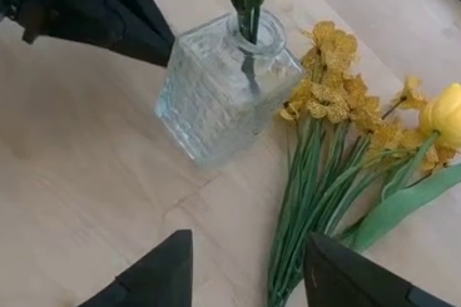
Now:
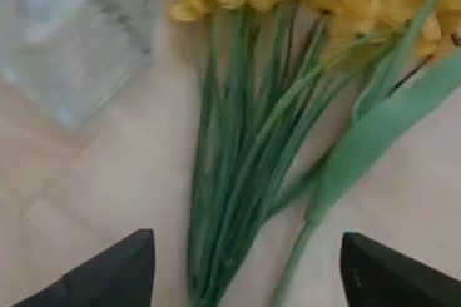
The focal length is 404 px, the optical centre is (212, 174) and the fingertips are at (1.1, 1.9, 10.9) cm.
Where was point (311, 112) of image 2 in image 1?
[353, 191]
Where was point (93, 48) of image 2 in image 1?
[237, 126]
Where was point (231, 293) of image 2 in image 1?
[296, 293]
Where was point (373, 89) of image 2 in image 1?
[395, 183]
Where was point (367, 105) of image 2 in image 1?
[391, 191]
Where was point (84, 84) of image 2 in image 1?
[219, 144]
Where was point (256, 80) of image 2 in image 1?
[320, 165]
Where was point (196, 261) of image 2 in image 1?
[274, 267]
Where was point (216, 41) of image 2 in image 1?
[304, 134]
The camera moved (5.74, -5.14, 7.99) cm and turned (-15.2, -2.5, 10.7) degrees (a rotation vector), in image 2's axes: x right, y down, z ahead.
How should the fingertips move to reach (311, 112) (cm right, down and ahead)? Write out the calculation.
Same point in image 1: (353, 191)
Lens distortion: small
Corrected for the turn = (353, 191) rotated by (15.2, 2.5, -10.7) degrees = (369, 52)
Shift in y = 52 - 112 = -60 px
Pixels from centre = 52 - 174 = -122 px
Depth = (focal length × move down - pixels from centre × move ahead) / shift = (404 × (-5.14) - (-122) × 7.99) / (-60) = (-2076.56 - (-974.78)) / (-60) = -1101.78 / (-60) = 18.4 cm
Right of the camera = (x - centre x) × depth / focal length = (311 - 212) × 18.4 / 404 = 4.5 cm
Down from the camera = (y - centre y) × depth / focal length = (112 - 174) × 18.4 / 404 = -2.8 cm
From the fingertips = (right, down, depth) - fingertips = (4.5, -2.8, 18.4) - (1.1, 1.9, 10.9) = (3.4, -4.7, 7.5) cm
Would the fingertips close on that exact spot? no
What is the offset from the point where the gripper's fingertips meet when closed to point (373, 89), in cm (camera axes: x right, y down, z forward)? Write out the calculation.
Same point in image 1: (395, 183)
Lens distortion: small
Corrected for the turn = (395, 183) rotated by (15.2, 2.5, -10.7) degrees = (413, 35)
Shift in y = 35 - 89 = -54 px
Pixels from centre = 35 - 174 = -139 px
Depth = (focal length × move down - pixels from centre × move ahead) / shift = (404 × (-5.14) - (-139) × 7.99) / (-54) = (-2076.56 - (-1110.61)) / (-54) = -965.95 / (-54) = 17.9 cm
Right of the camera = (x - centre x) × depth / focal length = (373 - 212) × 17.9 / 404 = 7.1 cm
Down from the camera = (y - centre y) × depth / focal length = (89 - 174) × 17.9 / 404 = -3.8 cm
From the fingertips = (right, down, depth) - fingertips = (7.1, -3.8, 17.9) - (1.1, 1.9, 10.9) = (6.0, -5.7, 7.0) cm
Would the fingertips close on that exact spot? no
